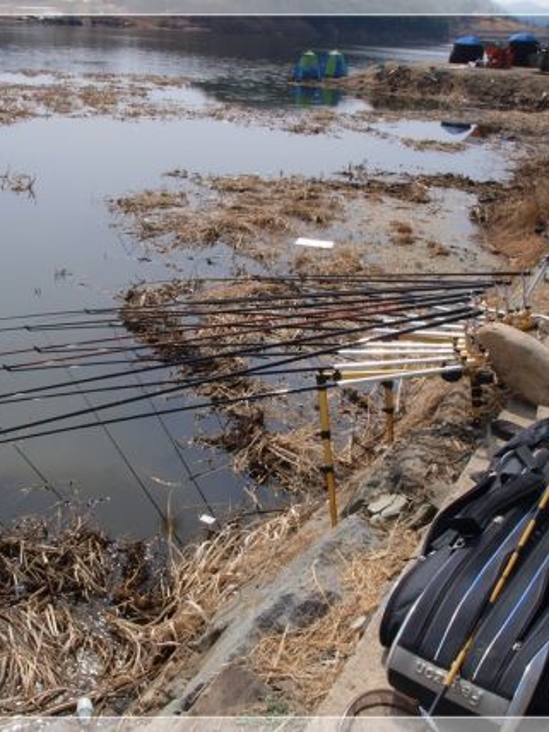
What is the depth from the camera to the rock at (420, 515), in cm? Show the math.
Edges: (409, 529), (434, 505)
Actual size across the line of sight ≈ 18.9 cm
Size in pixels = √((434 - 409)² + (529 - 505)²) = 35 px
Focal length ≈ 750 px
Distance = focal length × actual size / size in pixels = 750 × 18.9 / 35 = 405.0 cm
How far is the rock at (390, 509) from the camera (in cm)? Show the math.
Edges: (403, 494), (382, 520)
Actual size across the line of sight ≈ 18.7 cm
Size in pixels = √((403 - 382)² + (520 - 494)²) = 33 px
Distance = focal length × actual size / size in pixels = 750 × 18.7 / 33 = 425.0 cm
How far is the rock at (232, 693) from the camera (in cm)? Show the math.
Edges: (188, 713), (268, 689)
Actual size across the line of sight ≈ 34.7 cm
Size in pixels = √((268 - 188)² + (713 - 689)²) = 84 px
Distance = focal length × actual size / size in pixels = 750 × 34.7 / 84 = 309.8 cm
